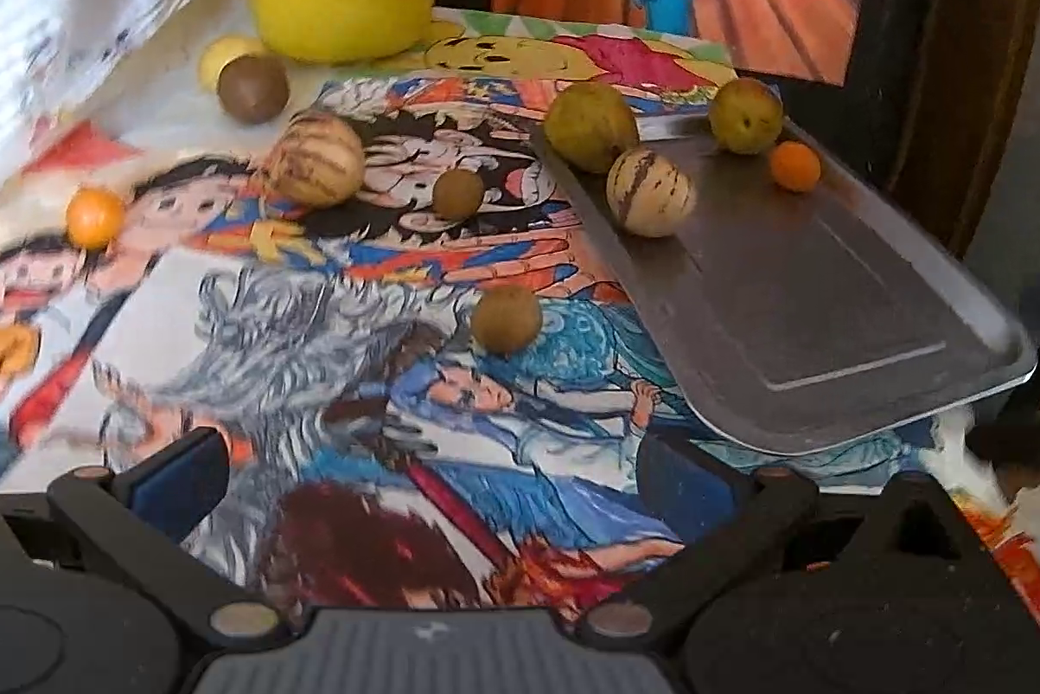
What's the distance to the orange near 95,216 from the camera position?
31.1 centimetres
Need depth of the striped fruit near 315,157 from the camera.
32.7 centimetres
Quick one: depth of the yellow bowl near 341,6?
50.7 centimetres
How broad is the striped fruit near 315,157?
5.2 centimetres
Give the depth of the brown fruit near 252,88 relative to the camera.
44.5 centimetres
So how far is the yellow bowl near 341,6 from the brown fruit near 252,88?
12.3 centimetres
